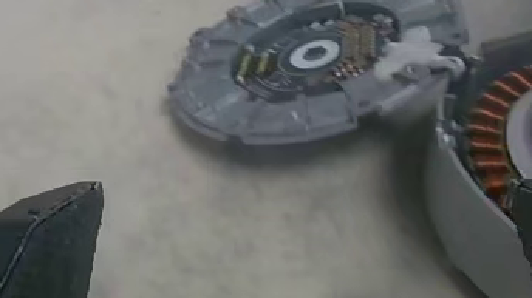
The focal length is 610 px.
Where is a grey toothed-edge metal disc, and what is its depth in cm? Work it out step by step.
Location: (280, 74)
Opposite edges: (169, 92), (464, 23)
Size in pixels = √((464 − 169)² + (92 − 23)²) = 303 px
Actual size ≈ 9.1 cm
Distance = focal length × actual size / size in pixels = 610 × 9.1 / 303 = 18.3 cm
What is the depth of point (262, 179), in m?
0.17
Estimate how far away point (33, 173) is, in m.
0.18
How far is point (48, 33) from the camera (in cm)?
23.6
